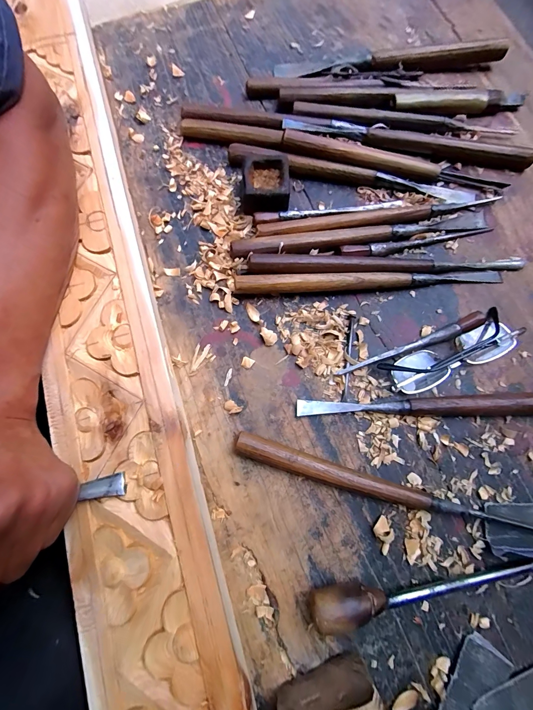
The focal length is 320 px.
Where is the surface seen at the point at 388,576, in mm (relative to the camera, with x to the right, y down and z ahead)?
(94, 171, 248)

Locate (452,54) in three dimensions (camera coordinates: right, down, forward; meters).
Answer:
(0.203, -0.329, 0.352)

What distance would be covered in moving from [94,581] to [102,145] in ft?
1.216

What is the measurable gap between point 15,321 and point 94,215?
0.120 m

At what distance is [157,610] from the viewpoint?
0.216 m

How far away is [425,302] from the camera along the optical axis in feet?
0.998

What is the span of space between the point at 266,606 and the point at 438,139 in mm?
456

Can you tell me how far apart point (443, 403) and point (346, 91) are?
341mm

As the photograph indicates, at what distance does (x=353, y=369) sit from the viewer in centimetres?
28.2

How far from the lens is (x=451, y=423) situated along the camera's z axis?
27.6 cm

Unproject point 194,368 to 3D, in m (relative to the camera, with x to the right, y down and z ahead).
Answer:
(-0.063, 0.012, 0.282)

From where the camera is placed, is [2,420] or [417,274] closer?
[2,420]

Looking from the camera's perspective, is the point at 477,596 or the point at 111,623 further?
the point at 477,596

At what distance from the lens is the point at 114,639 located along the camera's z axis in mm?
214

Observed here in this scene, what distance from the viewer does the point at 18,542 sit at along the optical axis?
181 mm

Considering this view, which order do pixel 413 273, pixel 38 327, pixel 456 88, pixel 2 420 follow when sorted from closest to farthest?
pixel 2 420 < pixel 38 327 < pixel 413 273 < pixel 456 88

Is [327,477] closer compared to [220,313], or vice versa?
[327,477]

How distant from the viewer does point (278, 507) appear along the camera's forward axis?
0.259 metres

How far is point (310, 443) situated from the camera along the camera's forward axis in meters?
0.271

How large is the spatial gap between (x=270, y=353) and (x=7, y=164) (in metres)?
0.234

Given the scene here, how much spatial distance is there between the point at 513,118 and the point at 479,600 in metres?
0.467

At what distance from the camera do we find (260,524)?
255 millimetres

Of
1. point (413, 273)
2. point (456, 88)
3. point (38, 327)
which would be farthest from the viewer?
point (456, 88)
